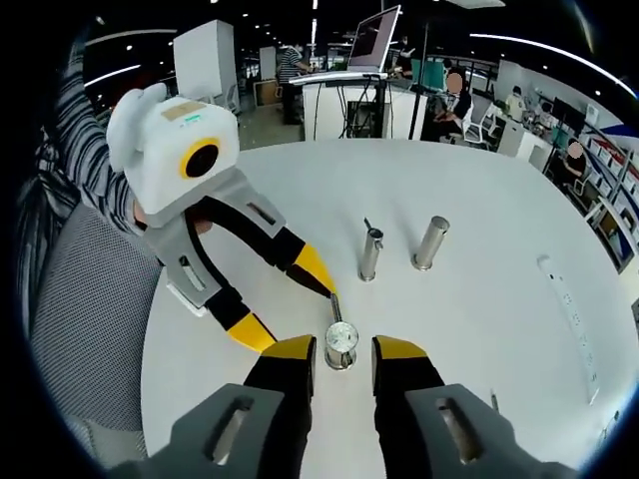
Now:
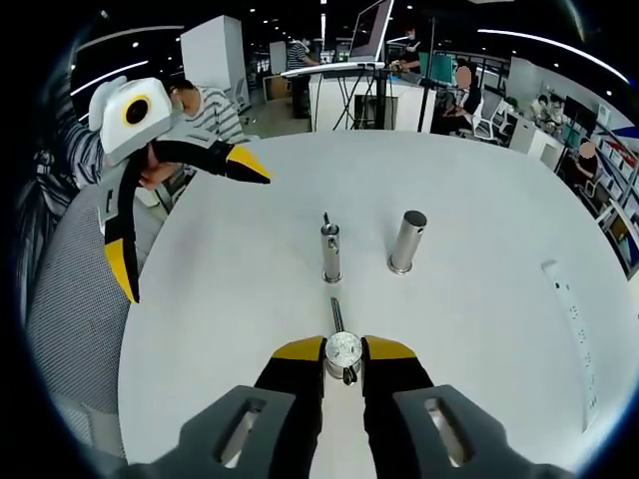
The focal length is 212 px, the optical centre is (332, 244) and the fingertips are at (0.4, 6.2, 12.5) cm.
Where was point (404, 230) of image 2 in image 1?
[430, 232]
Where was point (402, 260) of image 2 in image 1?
[426, 258]
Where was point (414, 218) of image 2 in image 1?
[439, 222]
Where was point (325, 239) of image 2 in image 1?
[372, 241]
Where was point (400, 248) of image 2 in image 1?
[425, 248]
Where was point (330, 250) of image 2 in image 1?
[373, 251]
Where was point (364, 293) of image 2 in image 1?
[395, 289]
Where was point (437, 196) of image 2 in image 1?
[443, 198]
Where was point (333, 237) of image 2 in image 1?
[378, 239]
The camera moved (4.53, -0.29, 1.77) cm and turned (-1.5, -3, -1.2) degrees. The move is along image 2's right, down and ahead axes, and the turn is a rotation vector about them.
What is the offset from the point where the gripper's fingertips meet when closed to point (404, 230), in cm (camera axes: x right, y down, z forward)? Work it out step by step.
In image 1: (430, 232)
Lens distortion: too large to triangulate
Depth by eye ~ 16.4 cm
Right of the camera ~ 5.8 cm
Down from the camera ~ -1.1 cm
Offset = (right, down, depth) - fingertips = (5.8, -1.1, 16.4) - (0.4, 6.2, 12.5) = (5.4, -7.3, 3.9) cm
Is that point where the fingertips would close? no
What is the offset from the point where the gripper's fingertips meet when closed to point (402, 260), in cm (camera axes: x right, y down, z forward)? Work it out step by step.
In image 1: (426, 258)
Lens distortion: too large to triangulate
Depth by eye ~ 18.8 cm
Right of the camera ~ 6.5 cm
Down from the camera ~ 1.5 cm
Offset = (right, down, depth) - fingertips = (6.5, 1.5, 18.8) - (0.4, 6.2, 12.5) = (6.1, -4.7, 6.3) cm
Is that point where the fingertips would close? no
